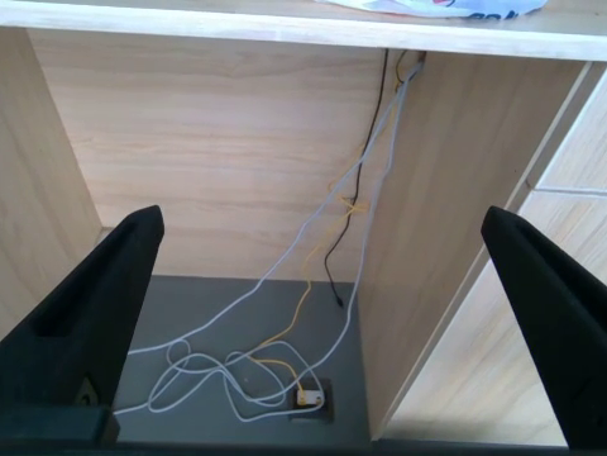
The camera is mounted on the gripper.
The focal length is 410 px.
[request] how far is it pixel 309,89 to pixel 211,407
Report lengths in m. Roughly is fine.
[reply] About 0.82 m.
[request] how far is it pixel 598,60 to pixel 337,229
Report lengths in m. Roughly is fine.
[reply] About 0.89 m.
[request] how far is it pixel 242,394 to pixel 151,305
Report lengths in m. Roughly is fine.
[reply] About 0.39 m.
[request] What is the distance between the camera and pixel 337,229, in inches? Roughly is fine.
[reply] Pixel 337,229 sits about 47 in away.
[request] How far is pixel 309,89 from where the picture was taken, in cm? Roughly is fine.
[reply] Around 90 cm.
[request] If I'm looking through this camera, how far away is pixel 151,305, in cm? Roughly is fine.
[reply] That's 128 cm.
